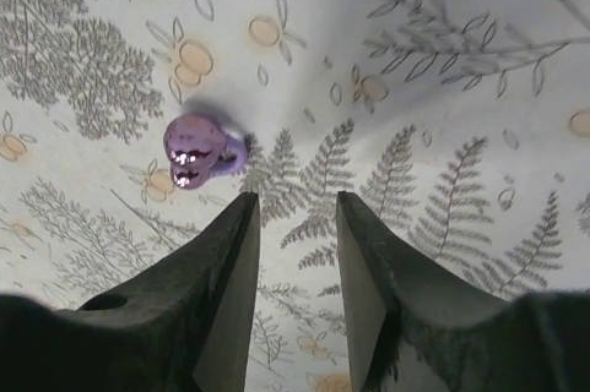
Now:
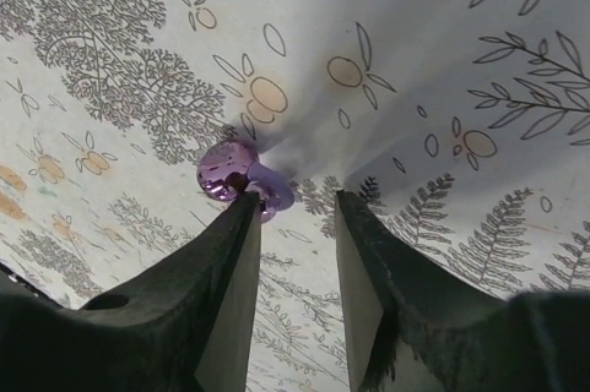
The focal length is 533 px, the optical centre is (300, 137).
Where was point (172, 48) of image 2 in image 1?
[106, 18]
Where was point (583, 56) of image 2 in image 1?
[445, 7]
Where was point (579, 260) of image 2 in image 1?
[454, 188]
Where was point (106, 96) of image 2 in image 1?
[32, 72]
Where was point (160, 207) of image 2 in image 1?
[78, 189]
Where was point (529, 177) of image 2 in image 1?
[412, 115]
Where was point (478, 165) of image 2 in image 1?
[373, 109]
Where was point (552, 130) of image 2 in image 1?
[427, 71]
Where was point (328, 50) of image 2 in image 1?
[250, 13]
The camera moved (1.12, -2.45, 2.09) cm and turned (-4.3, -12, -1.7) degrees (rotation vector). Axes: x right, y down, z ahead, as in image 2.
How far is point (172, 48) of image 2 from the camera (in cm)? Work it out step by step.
Same point in image 1: (106, 18)
Lens distortion: small
Without the rotation = (106, 18) rotated by (4.3, 12, 1.7) degrees = (227, -22)
Shift in y = -22 - 48 = -70 px
Pixels from centre = -22 - 137 = -159 px
Depth = (focal length * move down - pixels from centre * move ahead) / shift = (533 * (-2.45) - (-159) * 2.09) / (-70) = (-1305.85 - (-332.31)) / (-70) = -973.54 / (-70) = 13.9 cm
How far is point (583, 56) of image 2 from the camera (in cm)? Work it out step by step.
Same point in image 1: (445, 7)
Lens distortion: small
Without the rotation = (445, 7) rotated by (4.3, 12, 1.7) degrees = (584, -43)
Shift in y = -43 - 56 = -99 px
Pixels from centre = -43 - 137 = -180 px
Depth = (focal length * move down - pixels from centre * move ahead) / shift = (533 * (-2.45) - (-180) * 2.09) / (-99) = (-1305.85 - (-376.2)) / (-99) = -929.65 / (-99) = 9.4 cm
